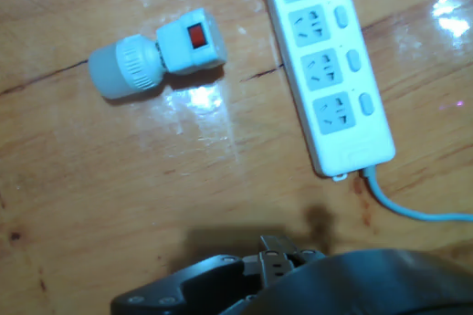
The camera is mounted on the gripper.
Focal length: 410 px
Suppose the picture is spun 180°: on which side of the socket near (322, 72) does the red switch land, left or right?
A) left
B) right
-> B)
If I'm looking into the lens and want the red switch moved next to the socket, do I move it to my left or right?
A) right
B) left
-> B)
